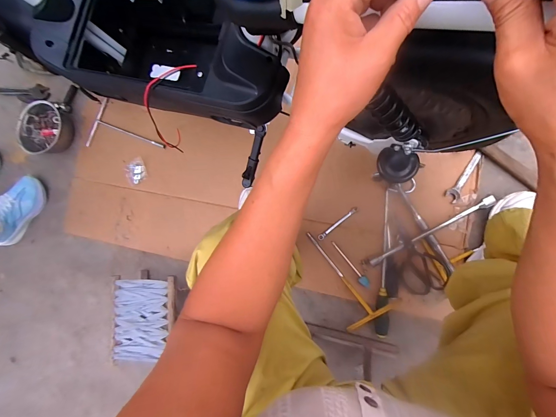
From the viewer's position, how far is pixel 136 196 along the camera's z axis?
933 mm

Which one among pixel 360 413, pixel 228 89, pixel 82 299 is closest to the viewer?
pixel 360 413

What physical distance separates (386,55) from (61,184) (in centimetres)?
119.2

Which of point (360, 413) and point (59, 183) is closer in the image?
point (360, 413)

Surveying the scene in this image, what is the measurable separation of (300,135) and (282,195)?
5.1 cm

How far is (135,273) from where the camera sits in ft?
2.92

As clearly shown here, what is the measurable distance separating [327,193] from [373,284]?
278 mm

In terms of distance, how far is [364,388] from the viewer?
282 millimetres

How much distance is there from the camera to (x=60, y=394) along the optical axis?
962mm

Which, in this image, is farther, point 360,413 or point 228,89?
point 228,89

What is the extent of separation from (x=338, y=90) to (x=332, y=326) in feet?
2.41

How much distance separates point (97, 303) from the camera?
3.079 ft

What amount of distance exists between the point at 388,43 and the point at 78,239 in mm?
1153

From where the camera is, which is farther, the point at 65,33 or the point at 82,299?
the point at 82,299

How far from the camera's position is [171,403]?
0.18 m

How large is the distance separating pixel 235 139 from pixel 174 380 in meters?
0.72

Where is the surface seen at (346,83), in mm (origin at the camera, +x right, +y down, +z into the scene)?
(46, -85, 187)

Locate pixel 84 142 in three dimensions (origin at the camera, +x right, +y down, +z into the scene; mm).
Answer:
(-692, -237, 983)

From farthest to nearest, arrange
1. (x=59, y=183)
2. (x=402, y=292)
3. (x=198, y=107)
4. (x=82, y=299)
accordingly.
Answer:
(x=59, y=183) → (x=82, y=299) → (x=402, y=292) → (x=198, y=107)

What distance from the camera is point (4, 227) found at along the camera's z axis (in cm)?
96.2

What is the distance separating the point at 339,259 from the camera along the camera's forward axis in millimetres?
774

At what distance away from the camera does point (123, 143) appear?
96.1 cm

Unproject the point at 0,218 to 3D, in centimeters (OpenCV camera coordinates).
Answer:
(-95.4, 3.5, 94.6)
